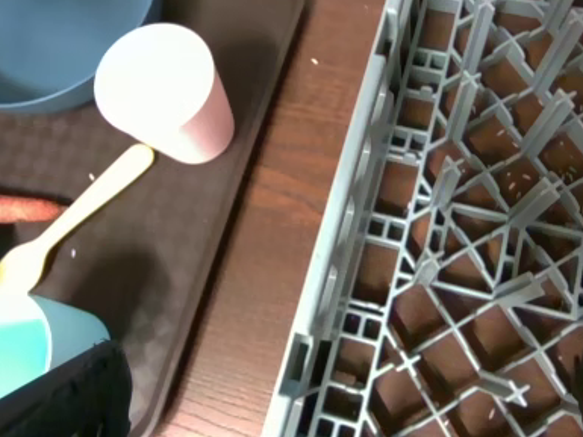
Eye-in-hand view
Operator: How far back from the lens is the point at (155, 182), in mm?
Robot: around 389 mm
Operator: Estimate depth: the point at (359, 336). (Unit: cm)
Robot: around 31.7 cm
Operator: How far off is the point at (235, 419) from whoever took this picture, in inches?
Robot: around 13.2 in
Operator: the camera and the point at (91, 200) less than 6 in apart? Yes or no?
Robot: no
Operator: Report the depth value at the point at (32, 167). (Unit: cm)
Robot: around 41.2 cm
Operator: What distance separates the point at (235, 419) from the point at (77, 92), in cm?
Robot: around 26.2 cm
